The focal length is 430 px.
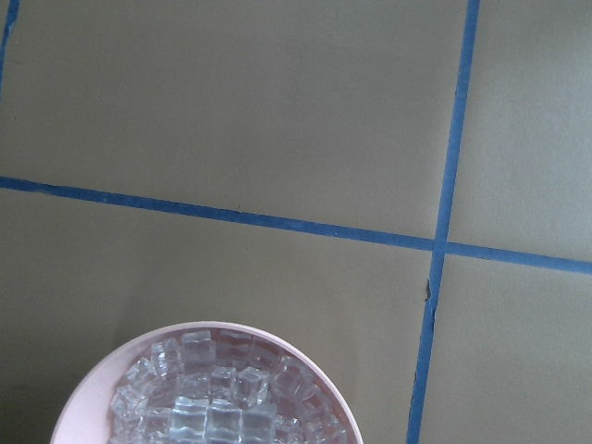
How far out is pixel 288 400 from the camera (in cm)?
31.3

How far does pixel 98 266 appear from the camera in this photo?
370mm

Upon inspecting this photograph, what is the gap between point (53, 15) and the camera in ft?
1.251

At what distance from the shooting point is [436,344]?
14.16 inches

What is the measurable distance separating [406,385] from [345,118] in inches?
9.13

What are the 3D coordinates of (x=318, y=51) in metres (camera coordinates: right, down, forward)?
(0.019, -0.148, 0.373)

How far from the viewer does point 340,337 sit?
362mm

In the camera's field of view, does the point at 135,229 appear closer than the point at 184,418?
No

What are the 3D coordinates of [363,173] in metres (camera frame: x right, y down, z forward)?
(0.057, -0.041, 0.367)

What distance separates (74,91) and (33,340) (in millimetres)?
221

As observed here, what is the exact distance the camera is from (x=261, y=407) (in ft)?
1.015

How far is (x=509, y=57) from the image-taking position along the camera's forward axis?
36.8 centimetres

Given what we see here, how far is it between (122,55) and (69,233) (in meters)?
0.164

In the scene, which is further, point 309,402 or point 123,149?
point 123,149

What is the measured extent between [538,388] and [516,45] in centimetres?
29.1

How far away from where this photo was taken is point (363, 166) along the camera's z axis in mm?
368

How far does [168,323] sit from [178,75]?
0.216 m

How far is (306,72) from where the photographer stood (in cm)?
37.3

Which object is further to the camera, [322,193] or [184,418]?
[322,193]

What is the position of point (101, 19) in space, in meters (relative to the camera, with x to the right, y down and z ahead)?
(-0.174, -0.179, 0.380)

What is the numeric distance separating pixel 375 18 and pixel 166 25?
184mm
